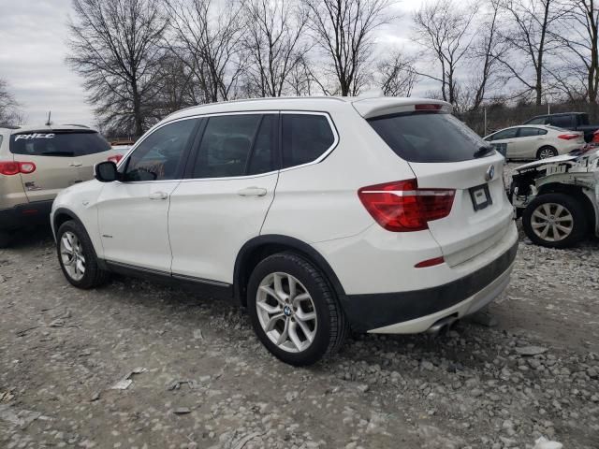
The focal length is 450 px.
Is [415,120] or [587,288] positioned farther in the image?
[587,288]

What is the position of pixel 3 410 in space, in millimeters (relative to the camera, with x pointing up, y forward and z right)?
(-1126, 2727, -1796)

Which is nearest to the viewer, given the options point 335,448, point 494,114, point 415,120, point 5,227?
point 335,448

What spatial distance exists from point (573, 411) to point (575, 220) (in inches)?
132

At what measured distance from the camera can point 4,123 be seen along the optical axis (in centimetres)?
4500

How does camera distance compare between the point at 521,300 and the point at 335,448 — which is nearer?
the point at 335,448

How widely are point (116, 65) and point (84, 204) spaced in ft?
108

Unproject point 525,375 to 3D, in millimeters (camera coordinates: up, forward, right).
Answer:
(-954, 2840, 1427)

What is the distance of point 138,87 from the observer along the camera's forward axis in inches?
1332

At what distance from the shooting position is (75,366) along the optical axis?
3211 millimetres

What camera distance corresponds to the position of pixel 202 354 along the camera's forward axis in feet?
10.8

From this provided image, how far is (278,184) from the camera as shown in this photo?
283cm

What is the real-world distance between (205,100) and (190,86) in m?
1.34

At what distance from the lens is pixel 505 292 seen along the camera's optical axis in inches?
166

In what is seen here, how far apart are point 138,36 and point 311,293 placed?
35875mm

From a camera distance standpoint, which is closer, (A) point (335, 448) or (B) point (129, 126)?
(A) point (335, 448)

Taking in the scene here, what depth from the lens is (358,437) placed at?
235cm

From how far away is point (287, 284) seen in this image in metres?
2.96

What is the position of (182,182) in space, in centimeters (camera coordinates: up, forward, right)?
(32, 345, -89)

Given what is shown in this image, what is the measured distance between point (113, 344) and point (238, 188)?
1651 mm

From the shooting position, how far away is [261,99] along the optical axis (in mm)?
3268

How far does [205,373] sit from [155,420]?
0.52 metres

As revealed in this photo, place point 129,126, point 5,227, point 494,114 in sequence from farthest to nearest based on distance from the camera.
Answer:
point 129,126 > point 494,114 > point 5,227
